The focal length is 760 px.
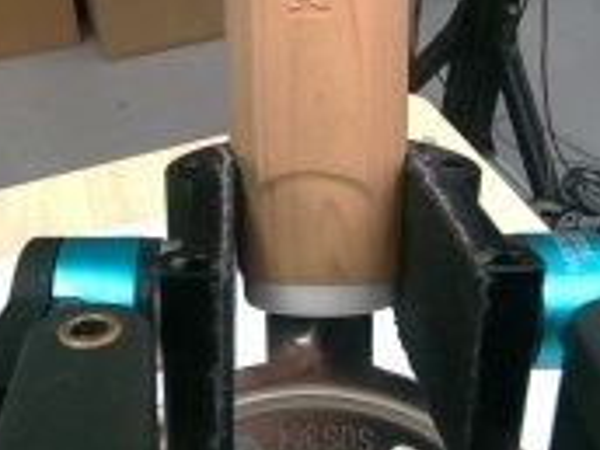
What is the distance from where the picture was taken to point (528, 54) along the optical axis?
6.388 ft

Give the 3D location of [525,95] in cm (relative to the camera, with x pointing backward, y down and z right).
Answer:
(-146.3, -24.6, 42.3)

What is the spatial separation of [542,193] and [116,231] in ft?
3.68

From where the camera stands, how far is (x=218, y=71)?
6.017 feet

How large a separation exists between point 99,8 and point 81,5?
0.622 feet

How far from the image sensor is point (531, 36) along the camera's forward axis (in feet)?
6.61

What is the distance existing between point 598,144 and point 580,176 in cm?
19.2

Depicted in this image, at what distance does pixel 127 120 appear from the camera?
1.69m

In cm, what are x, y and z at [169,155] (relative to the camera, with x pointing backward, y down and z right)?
(-62.4, -5.8, -11.0)

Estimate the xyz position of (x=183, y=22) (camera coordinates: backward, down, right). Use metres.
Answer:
(-1.882, -0.514, -0.298)

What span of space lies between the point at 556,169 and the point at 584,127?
0.609ft

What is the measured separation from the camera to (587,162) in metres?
1.65

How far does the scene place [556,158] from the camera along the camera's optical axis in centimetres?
165.4

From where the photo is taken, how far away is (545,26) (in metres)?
2.05

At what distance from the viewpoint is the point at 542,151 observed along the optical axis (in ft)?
4.87

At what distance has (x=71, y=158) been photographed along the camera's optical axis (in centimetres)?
159.1
